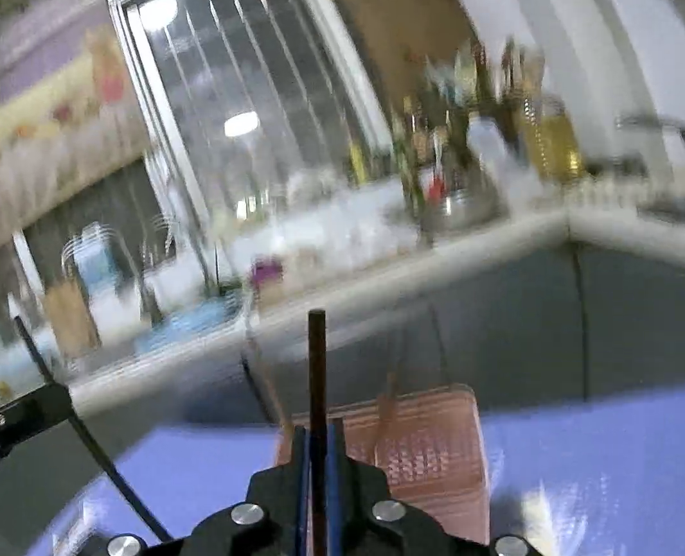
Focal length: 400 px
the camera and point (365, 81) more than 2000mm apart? No
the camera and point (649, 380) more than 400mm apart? Yes
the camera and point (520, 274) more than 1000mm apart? No
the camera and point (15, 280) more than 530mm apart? Yes
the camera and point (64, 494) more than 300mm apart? Yes
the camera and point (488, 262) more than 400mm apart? Yes
